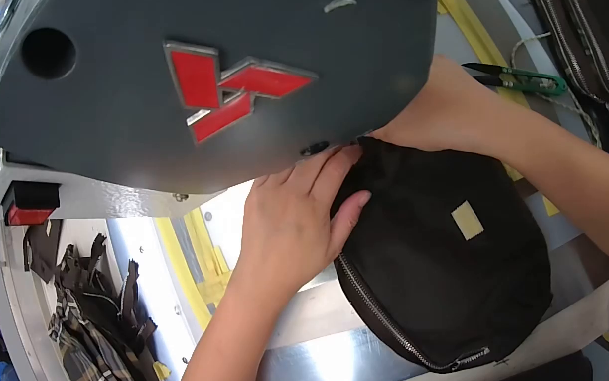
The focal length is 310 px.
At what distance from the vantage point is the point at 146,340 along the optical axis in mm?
340

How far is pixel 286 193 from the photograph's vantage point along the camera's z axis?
22.7 centimetres

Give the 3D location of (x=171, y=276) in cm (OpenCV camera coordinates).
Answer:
(-15.8, 9.9, 32.6)

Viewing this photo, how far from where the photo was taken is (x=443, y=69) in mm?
178

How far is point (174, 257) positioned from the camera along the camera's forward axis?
32.4cm

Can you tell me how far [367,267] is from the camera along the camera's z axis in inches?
10.02

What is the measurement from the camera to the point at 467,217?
0.230m

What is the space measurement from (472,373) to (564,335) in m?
0.110

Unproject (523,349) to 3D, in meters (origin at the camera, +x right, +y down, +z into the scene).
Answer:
(0.214, 0.162, 0.217)

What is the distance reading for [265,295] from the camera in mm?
228

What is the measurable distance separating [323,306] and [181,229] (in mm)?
176

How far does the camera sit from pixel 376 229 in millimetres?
254

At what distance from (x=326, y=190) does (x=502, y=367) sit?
0.256 meters

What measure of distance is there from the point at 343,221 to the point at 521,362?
0.244 m

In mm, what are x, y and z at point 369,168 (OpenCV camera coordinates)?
(56, -18, 257)

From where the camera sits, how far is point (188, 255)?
31.7cm
